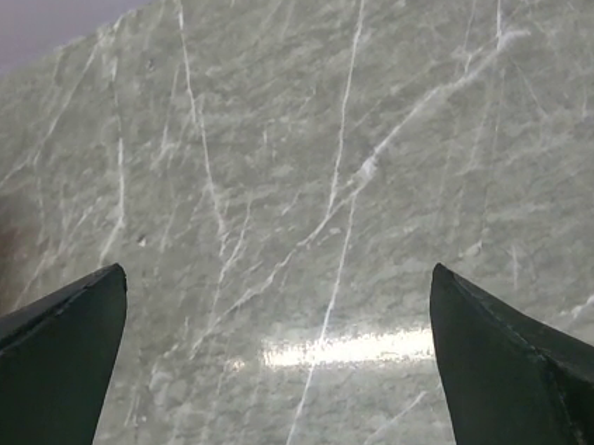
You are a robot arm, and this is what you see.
How far is the surface at x=589, y=124 from where the picture was taken?
a. 0.582 meters
b. 0.356 meters
b

Is the surface at x=134, y=239 nearer to the point the photo was taken from than the surface at x=23, y=329?
a. Yes
b. No
b

0.7 meters: is the surface at x=473, y=198 farther than that from the camera?
a. Yes
b. No
b

how far away is the surface at x=298, y=40 from the camera in this shot
a. 0.114 meters
b. 0.238 meters
c. 0.496 meters
d. 1.034 meters
c

Let me know the depth of the surface at x=332, y=266.
a. 0.420 meters
b. 0.762 meters
c. 2.504 meters
d. 1.382 meters
a

Let me know the depth of the surface at x=25, y=228.
a. 1.004 meters
b. 0.625 meters
b

